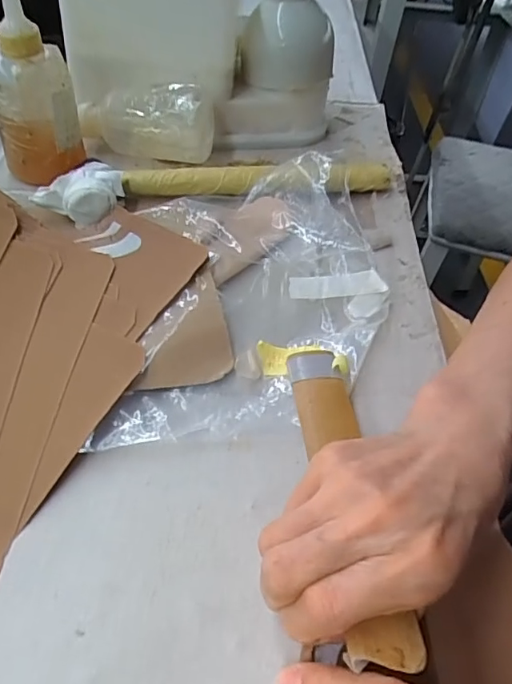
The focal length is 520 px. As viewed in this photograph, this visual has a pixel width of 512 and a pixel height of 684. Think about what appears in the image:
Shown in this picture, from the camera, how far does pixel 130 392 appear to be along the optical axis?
0.980ft

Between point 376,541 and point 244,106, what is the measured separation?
423mm

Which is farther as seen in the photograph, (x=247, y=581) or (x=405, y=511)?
(x=247, y=581)

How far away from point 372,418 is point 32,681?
0.209 m

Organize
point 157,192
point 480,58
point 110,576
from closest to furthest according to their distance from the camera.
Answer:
1. point 110,576
2. point 157,192
3. point 480,58

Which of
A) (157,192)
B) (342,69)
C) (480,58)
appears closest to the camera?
(157,192)

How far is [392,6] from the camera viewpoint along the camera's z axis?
1.139m

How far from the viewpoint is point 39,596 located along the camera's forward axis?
0.758 ft

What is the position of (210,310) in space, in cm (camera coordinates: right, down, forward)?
(-3.0, -2.1, 34.1)

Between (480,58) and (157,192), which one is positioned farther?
(480,58)

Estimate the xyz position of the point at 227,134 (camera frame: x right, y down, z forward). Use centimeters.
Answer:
(-2.8, -20.1, 50.7)

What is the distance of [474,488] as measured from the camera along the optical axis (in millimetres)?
222

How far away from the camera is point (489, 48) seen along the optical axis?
1447mm

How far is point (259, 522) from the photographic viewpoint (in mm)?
264

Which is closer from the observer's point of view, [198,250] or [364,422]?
[364,422]

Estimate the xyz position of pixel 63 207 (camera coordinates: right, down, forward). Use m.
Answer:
(-0.149, -0.104, 0.401)

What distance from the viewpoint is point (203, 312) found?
338mm

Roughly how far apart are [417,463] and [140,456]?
5.46 inches

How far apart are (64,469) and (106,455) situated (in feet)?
0.071

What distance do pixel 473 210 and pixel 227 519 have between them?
0.727 metres

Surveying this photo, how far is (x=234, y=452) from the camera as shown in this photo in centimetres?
28.6

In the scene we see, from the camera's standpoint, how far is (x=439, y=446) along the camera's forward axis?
23.7 centimetres

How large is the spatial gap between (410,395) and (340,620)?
16.1 cm
